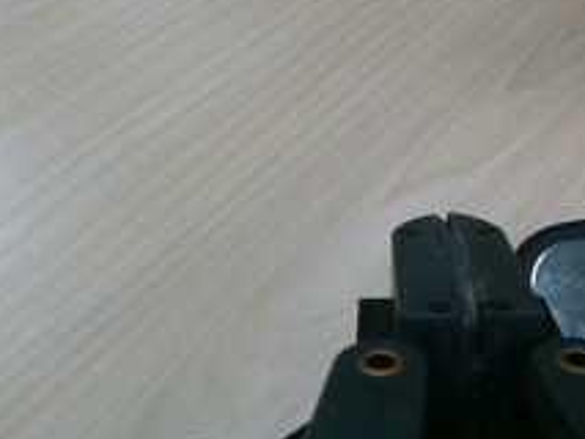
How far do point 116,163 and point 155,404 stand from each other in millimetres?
109

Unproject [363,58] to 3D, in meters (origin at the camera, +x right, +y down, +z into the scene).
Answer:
(0.035, -0.078, 0.289)

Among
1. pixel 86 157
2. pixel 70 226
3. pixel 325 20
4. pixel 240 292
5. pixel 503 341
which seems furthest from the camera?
pixel 325 20

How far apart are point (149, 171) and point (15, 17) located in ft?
0.459

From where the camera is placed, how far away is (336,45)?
0.297 metres

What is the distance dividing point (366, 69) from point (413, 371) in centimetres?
23.3

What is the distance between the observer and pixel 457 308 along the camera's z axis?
0.268ft

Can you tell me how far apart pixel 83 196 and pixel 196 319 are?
3.02 inches

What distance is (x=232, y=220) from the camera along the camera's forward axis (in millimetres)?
239

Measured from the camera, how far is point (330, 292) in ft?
0.704

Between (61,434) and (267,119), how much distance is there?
5.76 inches

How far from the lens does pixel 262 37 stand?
12.08 inches

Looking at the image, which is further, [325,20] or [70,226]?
[325,20]

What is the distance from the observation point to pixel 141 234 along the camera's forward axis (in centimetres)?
23.9

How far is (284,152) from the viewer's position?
0.257 meters

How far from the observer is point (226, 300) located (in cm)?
21.8

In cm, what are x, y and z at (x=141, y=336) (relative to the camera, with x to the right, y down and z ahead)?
(-5.0, 4.0, 21.3)

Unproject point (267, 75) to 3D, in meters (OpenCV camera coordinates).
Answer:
(-0.011, -0.068, 0.288)

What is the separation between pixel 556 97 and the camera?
260 mm

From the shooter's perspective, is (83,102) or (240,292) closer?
(240,292)

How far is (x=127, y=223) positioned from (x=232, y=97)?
78mm

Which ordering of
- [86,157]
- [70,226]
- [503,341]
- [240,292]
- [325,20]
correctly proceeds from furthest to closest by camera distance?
1. [325,20]
2. [86,157]
3. [70,226]
4. [240,292]
5. [503,341]
